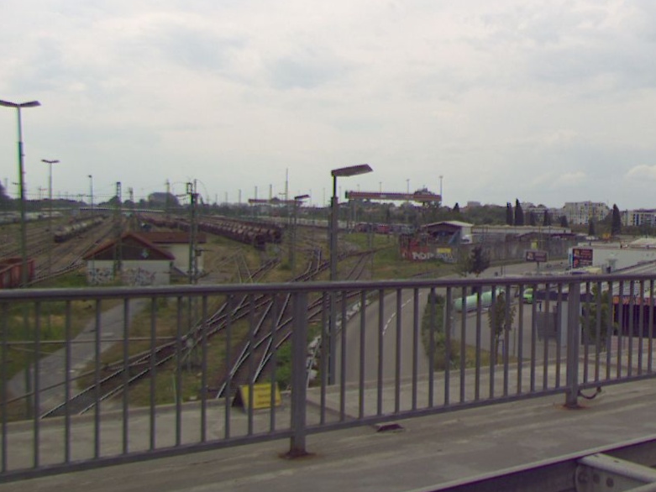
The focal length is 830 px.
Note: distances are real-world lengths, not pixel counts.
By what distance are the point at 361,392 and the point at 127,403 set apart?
37.9 ft

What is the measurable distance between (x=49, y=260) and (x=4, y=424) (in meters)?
24.5

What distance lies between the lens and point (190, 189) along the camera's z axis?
176 feet

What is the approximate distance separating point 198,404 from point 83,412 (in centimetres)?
515

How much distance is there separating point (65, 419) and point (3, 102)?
19.3 m

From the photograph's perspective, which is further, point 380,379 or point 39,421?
point 380,379

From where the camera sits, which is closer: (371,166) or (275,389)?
(371,166)

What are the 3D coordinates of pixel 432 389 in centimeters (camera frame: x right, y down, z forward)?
(587, 766, 4597)

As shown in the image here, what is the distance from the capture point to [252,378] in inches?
2011

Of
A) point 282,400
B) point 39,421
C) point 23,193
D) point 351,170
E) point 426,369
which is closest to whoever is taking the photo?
point 351,170

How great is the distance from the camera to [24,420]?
42.0 m

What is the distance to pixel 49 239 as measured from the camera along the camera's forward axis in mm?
64495

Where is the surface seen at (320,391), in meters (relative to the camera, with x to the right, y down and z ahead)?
(-0.23, 7.34, 44.80)

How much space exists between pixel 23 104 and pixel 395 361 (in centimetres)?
3276

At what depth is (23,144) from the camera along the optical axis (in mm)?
27050

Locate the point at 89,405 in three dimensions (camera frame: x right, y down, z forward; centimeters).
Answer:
(-1125, 755, 4436)

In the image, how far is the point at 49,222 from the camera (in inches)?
2541

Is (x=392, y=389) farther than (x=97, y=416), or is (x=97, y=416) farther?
(x=392, y=389)

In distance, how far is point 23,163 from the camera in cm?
2706

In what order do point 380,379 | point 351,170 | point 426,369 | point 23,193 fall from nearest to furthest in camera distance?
point 351,170 → point 23,193 → point 380,379 → point 426,369

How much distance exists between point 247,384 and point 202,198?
1240 cm

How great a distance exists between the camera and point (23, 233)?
26.9 meters

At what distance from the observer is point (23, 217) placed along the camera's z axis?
27.0m
